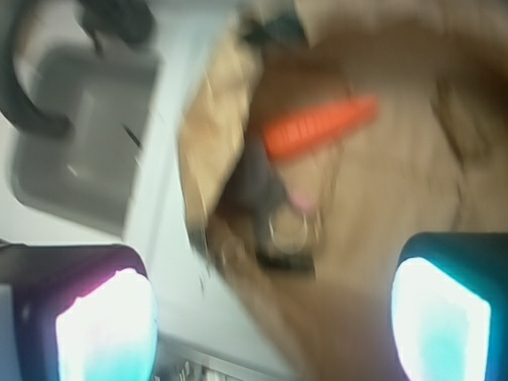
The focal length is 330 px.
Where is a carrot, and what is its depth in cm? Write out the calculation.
Pixel: (320, 127)
Opposite edges: (314, 107), (328, 141)
Size in pixels = sqrt((328 - 314)**2 + (141 - 107)**2) = 37 px
Physical size ~ 3.3 cm
Depth = focal length * physical size / size in pixels = 330 * 3.3 / 37 = 29.4 cm
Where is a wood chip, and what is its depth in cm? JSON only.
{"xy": [458, 118], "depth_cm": 27.5}
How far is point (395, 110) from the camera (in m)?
0.286
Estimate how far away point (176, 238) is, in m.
0.319
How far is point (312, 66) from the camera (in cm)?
29.4
